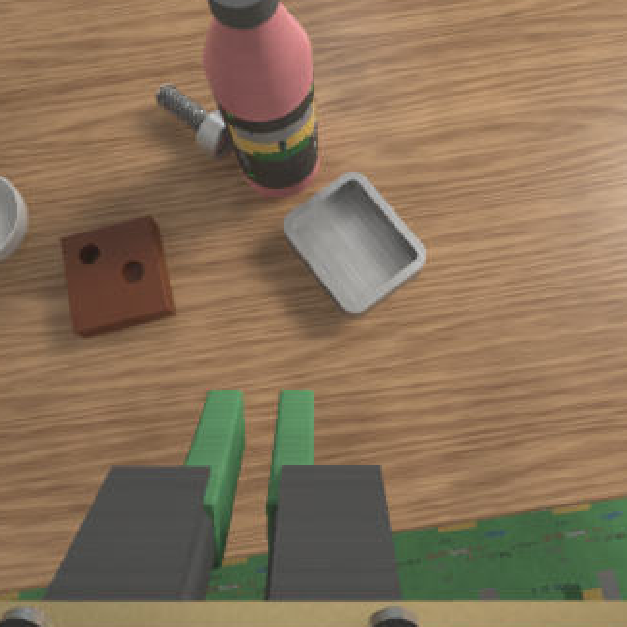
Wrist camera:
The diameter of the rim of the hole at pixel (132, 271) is 14 mm.
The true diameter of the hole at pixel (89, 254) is 14 mm.
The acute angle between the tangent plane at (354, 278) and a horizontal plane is 0 deg.
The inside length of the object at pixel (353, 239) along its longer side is 66 mm.
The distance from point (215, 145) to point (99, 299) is 121 mm.
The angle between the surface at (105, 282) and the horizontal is 0 deg.
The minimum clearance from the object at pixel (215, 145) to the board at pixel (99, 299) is 55 mm.
